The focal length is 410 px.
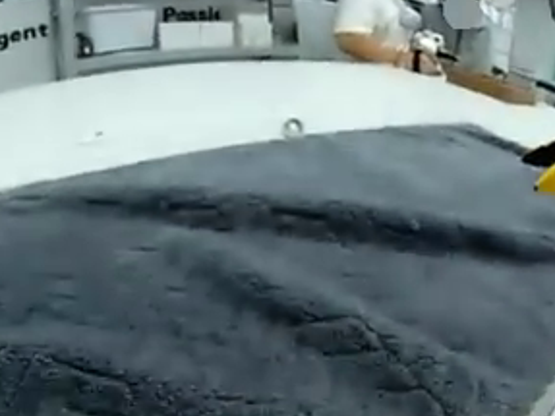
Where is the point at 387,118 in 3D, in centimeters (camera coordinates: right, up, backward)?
(15.6, 12.7, -55.6)

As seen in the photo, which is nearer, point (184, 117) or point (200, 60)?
point (184, 117)

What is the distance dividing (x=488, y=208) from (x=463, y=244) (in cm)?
8.6

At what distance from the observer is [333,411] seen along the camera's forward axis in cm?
12.7

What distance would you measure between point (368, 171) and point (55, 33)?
252.9 cm

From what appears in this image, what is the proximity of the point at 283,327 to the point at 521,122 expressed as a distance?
2.911ft

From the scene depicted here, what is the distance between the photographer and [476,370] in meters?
0.149

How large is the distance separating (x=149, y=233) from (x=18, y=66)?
2544mm

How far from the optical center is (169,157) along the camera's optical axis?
33.8cm

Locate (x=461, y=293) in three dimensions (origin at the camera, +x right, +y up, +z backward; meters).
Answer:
(0.098, -0.040, -0.198)

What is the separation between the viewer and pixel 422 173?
1.163 feet

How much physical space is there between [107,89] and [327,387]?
0.705 metres

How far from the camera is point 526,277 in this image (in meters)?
0.219

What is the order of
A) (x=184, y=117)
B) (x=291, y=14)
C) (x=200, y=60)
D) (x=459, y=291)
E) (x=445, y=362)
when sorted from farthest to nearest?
(x=291, y=14) > (x=200, y=60) > (x=184, y=117) > (x=459, y=291) > (x=445, y=362)

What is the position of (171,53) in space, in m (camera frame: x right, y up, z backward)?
(-0.561, 0.895, -2.164)

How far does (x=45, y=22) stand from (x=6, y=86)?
46.8cm

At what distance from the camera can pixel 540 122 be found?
888 millimetres

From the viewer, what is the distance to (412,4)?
5.156 feet

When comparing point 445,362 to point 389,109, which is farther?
point 389,109

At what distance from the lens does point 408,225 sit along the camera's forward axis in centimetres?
25.0

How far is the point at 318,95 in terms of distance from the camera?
26.05 inches

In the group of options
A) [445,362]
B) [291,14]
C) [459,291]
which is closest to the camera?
[445,362]
